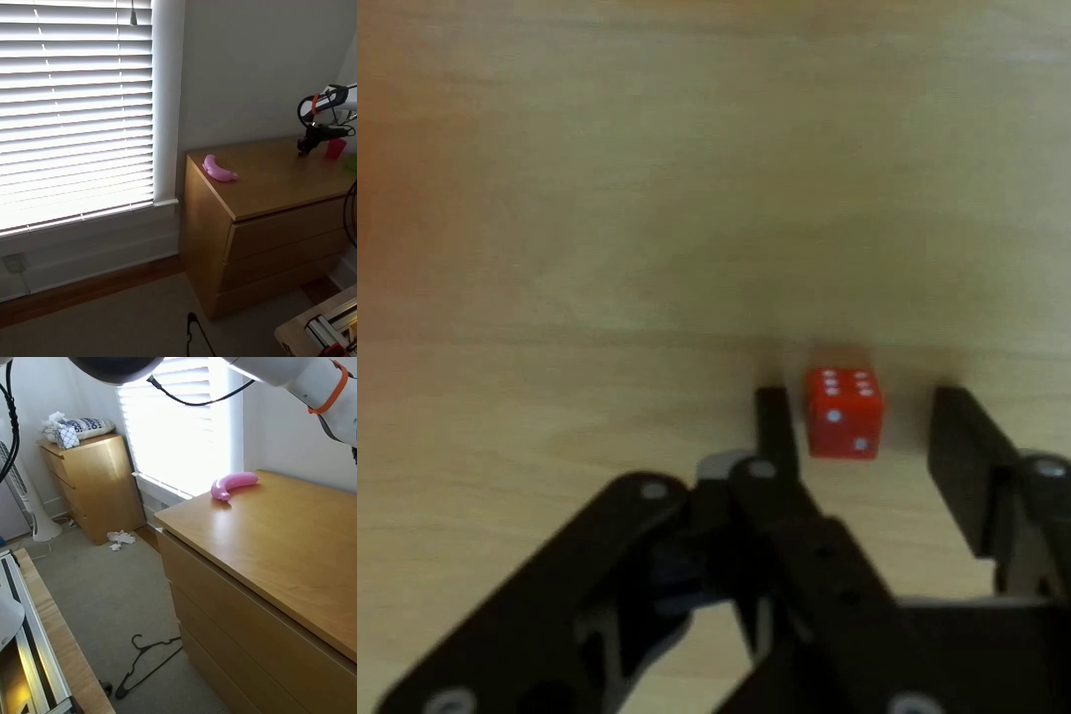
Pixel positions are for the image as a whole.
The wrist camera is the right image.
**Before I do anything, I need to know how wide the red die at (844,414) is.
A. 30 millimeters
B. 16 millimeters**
B. 16 millimeters

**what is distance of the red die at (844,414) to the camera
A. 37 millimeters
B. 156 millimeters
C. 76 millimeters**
B. 156 millimeters

